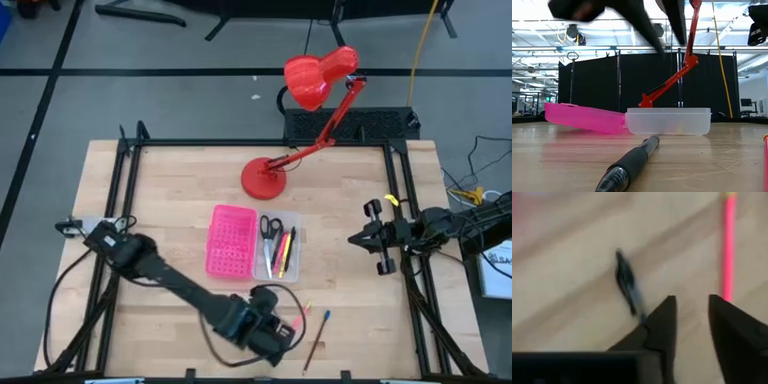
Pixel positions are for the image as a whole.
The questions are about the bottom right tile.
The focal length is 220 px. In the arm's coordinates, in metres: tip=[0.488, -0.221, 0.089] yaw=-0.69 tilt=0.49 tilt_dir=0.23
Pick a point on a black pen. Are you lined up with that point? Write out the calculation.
Black pen: at (626, 283)
Spot straight below the gripper: (653, 289)
Error right in the picture ≈ -0.022 m
Error up in the picture ≈ 0.005 m
Picture right, in the arm's axes = (cos(yaw), sin(yaw)) = (cos(-0.69), sin(-0.69)) = (0.771, -0.637)
Picture up, in the arm's axes = (-sin(yaw), cos(yaw)) = (0.637, 0.771)
Move = error right * picture right + error up * picture up = -0.022 * (0.771, -0.637) + 0.005 * (0.637, 0.771) = (-0.014, 0.018) m
New position = tip + move = (0.488, -0.221) + (-0.014, 0.018) = (0.474, -0.203) m
Length of the move = sqrt((-0.014)^2 + 0.018^2) = 0.023 m
Lined up (within 0.02 m)? 0.023 >= 0.02, so no
